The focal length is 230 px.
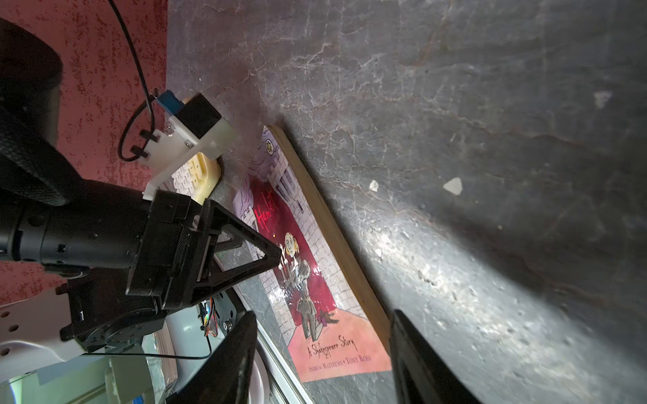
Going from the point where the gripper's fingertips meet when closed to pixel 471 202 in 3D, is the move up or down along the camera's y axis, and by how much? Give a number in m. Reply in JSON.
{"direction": "up", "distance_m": 0.047}

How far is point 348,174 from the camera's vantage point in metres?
0.170

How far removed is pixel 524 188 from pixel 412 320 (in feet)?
0.317

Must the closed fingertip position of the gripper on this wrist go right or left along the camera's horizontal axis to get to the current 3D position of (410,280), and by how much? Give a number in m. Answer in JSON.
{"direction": "right", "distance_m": 0.060}

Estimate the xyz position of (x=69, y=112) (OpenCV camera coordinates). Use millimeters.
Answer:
(-436, -136, 394)

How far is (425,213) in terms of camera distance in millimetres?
135

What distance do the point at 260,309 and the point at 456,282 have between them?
226mm

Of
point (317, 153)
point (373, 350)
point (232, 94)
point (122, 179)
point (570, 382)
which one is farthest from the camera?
point (122, 179)

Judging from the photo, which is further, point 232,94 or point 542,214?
point 232,94

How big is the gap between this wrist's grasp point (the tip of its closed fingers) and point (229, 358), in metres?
0.037

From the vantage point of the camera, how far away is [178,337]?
521mm

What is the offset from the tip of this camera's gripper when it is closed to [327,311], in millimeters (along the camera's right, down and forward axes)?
(7, 39, 93)

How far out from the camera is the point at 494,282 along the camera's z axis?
0.380 feet

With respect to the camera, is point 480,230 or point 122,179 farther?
point 122,179

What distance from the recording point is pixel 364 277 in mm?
169

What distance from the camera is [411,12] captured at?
12.9 cm

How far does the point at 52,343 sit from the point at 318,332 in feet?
0.814

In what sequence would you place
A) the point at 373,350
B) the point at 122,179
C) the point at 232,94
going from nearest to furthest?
the point at 373,350, the point at 232,94, the point at 122,179

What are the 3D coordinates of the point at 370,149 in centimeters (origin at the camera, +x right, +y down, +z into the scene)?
(3.5, -3.0, 15.6)

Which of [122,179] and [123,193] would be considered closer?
[123,193]

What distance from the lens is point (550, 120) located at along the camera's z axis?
97 millimetres

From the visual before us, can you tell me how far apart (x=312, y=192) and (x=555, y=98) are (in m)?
0.144

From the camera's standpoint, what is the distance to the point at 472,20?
0.111 metres

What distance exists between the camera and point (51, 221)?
0.444 ft

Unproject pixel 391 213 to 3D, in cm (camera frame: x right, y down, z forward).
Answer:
(4.7, 1.1, 15.1)

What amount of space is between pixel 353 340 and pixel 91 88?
56.1 centimetres

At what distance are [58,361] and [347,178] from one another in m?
0.317
